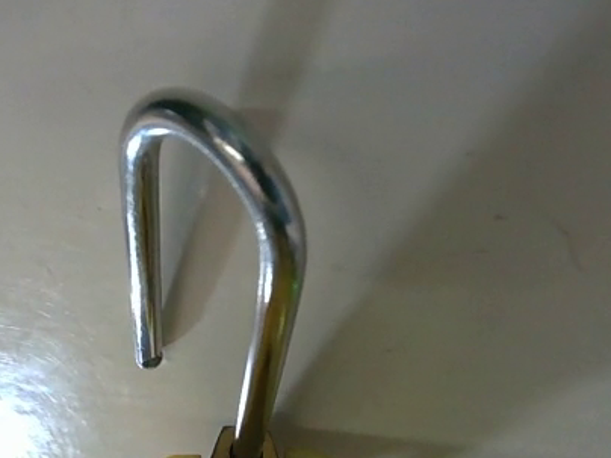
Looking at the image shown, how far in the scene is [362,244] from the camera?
0.242 ft

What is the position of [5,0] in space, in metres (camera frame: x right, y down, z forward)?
(-0.034, -0.026, 0.065)

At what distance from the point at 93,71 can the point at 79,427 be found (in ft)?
0.240

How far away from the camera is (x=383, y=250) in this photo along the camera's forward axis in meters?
0.074

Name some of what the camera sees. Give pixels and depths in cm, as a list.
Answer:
- padlock (280, 290): 6.7 cm

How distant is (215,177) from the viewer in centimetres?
7.1

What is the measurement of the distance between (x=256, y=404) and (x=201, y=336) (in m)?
0.015

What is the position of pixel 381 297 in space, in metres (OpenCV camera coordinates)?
(0.010, 0.009, 0.077)

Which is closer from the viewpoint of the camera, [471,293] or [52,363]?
[471,293]

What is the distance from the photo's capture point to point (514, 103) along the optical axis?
0.202 ft

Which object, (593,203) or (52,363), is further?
(52,363)

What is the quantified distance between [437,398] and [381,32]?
5.1cm

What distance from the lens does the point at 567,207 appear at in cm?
6.6

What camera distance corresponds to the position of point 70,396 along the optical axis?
4.12 inches

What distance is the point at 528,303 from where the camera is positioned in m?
0.074

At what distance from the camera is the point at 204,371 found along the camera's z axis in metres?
0.092

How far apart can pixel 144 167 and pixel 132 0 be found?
18 millimetres
